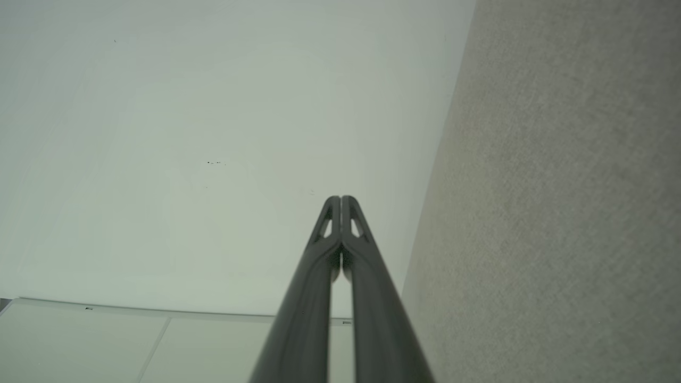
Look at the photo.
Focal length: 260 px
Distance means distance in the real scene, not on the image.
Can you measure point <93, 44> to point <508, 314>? 79.1 cm
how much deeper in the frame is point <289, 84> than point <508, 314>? 32.2 cm
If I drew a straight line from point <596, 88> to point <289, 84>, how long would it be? 49.3 cm
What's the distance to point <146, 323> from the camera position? 84.4 cm
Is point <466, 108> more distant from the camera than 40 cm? No
